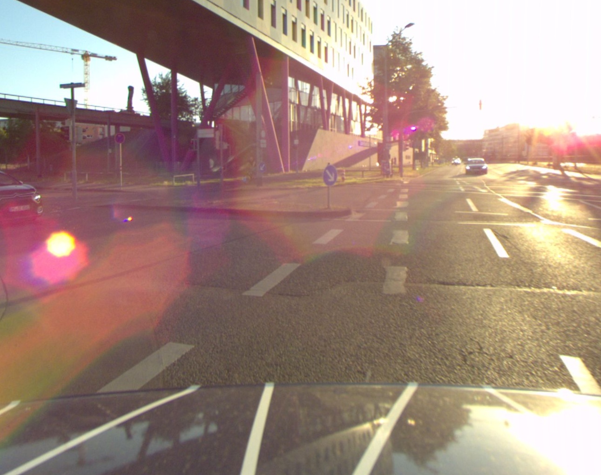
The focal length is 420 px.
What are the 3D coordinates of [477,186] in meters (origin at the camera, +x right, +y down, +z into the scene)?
(8.45, -2.53, 20.98)

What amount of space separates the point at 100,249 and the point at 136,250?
0.77 m

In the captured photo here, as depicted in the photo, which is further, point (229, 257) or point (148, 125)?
point (148, 125)

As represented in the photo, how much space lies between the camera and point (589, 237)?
8.90 metres

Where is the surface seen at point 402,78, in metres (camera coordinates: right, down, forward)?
(8.68, -13.66, 35.30)

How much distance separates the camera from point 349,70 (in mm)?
61673

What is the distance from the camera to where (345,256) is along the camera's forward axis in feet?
24.5

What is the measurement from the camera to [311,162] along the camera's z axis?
1901 inches

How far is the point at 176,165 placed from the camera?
47192mm

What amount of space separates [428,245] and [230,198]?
1191 centimetres

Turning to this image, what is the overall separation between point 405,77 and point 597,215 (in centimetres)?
3217

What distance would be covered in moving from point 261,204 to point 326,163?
38.9 metres

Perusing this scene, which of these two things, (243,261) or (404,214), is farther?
(404,214)

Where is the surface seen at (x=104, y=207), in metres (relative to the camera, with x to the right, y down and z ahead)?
(-6.92, -1.06, 14.47)

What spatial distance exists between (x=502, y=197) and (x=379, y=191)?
5.58 metres

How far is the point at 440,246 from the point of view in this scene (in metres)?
8.11

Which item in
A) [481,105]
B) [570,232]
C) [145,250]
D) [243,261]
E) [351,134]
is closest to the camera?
[243,261]

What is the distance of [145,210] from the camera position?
42.9ft

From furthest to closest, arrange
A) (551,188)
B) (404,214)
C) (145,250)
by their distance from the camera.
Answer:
(551,188), (404,214), (145,250)

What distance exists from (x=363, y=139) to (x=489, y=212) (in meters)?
61.5

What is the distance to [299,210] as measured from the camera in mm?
12488

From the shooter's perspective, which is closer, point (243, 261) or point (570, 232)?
point (243, 261)

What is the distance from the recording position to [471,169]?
38599mm
